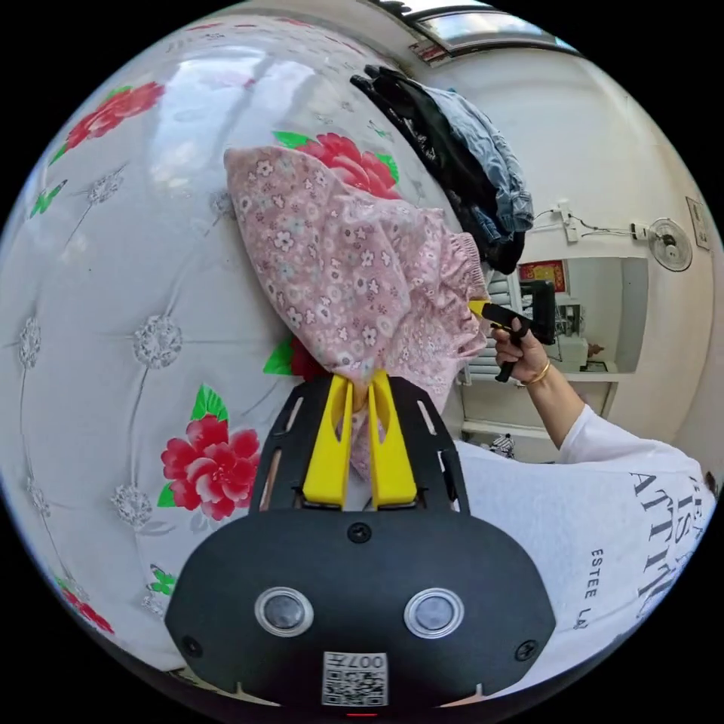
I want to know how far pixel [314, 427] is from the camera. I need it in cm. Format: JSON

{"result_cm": 8.1}

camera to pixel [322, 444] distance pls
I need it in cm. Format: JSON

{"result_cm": 7.5}

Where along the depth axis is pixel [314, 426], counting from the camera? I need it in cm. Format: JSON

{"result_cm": 8.1}

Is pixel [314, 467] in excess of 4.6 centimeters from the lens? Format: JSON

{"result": true}

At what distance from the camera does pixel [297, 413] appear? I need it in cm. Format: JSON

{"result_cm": 8.6}

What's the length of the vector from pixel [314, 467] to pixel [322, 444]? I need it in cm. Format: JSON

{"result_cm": 1.0}

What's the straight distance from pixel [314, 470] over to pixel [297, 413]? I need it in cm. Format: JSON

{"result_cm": 2.7}

